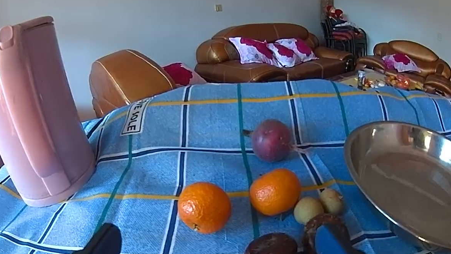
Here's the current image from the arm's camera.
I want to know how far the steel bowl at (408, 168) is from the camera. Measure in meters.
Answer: I'd estimate 0.239 m.
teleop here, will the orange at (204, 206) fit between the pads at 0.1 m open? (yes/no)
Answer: Yes
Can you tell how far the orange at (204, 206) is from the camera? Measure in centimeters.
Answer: Roughly 18.5 cm.
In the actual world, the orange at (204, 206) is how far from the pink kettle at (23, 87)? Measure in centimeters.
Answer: Close to 19.1 cm.
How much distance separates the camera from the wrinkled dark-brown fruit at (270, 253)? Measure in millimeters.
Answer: I'd say 149 mm.
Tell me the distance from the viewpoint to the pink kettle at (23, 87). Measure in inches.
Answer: The pink kettle at (23, 87) sits about 5.7 in away.
